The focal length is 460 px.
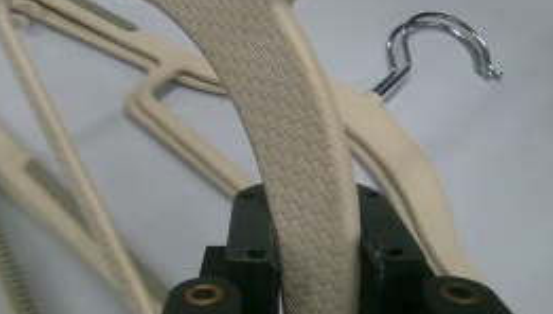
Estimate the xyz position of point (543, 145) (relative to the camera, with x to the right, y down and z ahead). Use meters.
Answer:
(0.121, -0.005, 0.213)

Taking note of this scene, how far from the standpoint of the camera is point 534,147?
0.21 m

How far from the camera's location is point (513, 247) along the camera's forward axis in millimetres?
183

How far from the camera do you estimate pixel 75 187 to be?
171 mm

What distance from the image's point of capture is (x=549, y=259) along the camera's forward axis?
0.18 metres

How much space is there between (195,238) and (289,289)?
9.2 cm

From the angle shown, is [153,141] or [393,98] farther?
[393,98]

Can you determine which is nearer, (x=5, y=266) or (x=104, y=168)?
(x=5, y=266)

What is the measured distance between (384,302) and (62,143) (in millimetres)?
150

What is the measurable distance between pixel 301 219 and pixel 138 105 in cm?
13.5

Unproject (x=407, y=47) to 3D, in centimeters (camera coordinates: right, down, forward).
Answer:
(6.4, -5.3, 23.4)

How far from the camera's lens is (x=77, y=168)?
175 mm

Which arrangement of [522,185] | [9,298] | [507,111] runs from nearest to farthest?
[9,298], [522,185], [507,111]

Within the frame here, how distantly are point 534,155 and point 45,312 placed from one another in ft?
0.69

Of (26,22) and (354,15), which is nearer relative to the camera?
(26,22)

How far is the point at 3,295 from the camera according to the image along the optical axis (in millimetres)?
147

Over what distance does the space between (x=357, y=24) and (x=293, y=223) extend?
0.18 metres

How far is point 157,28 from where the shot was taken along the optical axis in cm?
22.2

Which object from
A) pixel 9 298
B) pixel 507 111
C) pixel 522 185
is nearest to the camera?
pixel 9 298

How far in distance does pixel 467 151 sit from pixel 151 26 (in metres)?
0.16

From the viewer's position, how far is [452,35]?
24.5cm

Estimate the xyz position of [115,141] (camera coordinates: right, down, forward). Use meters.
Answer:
(-0.065, -0.006, 0.185)

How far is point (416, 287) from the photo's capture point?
0.07 meters
